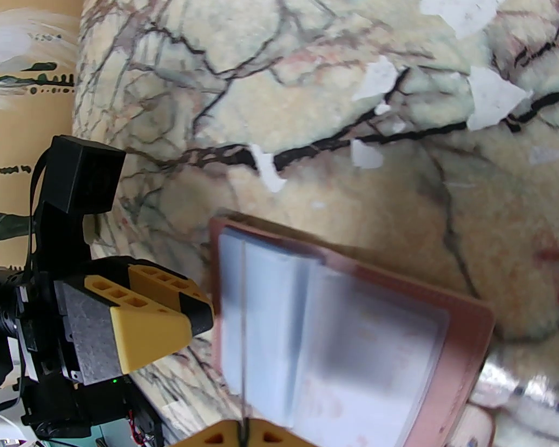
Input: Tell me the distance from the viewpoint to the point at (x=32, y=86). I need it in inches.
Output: Close to 19.8 in.
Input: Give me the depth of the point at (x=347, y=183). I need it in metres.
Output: Close to 0.143 m.
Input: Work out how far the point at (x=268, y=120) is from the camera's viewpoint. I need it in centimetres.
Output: It's roughly 17.3 cm from the lens.
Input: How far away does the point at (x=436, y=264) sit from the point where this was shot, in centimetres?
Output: Roughly 11.8 cm from the viewpoint.
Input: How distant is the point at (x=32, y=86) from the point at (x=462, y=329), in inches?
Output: My estimate is 27.6 in.
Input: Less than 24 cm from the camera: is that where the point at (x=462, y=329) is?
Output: yes
